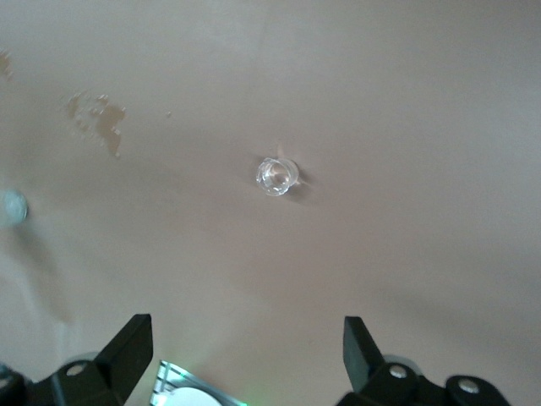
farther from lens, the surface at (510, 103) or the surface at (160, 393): the surface at (160, 393)
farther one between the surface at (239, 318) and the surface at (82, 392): the surface at (239, 318)
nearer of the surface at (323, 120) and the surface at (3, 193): the surface at (323, 120)
